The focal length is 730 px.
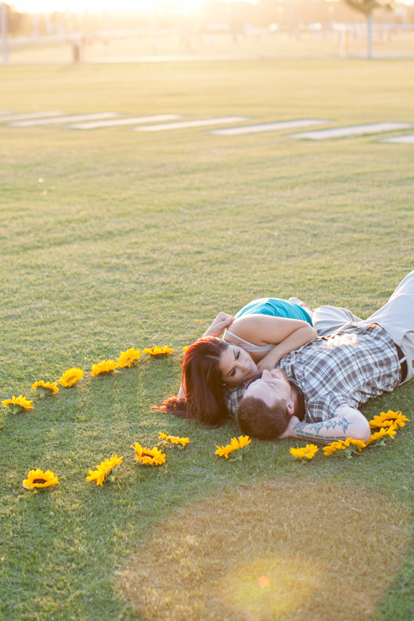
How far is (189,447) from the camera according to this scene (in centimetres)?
347

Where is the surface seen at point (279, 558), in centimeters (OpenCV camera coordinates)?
(26, 89, 269)

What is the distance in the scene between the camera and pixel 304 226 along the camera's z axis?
7.08m

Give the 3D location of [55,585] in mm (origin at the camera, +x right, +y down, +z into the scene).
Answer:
(-527, 955, 2612)

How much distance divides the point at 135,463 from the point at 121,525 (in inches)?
17.0

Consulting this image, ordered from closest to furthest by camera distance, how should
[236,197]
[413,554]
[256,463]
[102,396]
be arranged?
[413,554] → [256,463] → [102,396] → [236,197]

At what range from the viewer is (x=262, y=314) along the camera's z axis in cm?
389

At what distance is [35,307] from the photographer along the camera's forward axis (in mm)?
5245

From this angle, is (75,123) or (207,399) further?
(75,123)

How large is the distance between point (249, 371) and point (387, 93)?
1852 cm

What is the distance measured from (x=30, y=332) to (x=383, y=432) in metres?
2.45

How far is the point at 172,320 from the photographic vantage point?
4.89 m

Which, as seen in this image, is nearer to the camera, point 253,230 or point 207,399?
point 207,399

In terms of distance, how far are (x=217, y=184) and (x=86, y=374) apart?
539 cm

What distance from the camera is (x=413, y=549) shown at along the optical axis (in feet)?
8.81

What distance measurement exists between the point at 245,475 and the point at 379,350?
1.01 meters

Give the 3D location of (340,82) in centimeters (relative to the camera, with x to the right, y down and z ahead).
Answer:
(471, -803, 2524)

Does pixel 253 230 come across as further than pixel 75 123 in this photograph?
No

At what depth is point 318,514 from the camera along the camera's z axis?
2919 mm

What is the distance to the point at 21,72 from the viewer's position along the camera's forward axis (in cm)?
4052

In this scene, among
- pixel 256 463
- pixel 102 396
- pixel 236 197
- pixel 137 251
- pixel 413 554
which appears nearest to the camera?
pixel 413 554

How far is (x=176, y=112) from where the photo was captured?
17200mm

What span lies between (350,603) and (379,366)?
57.5 inches
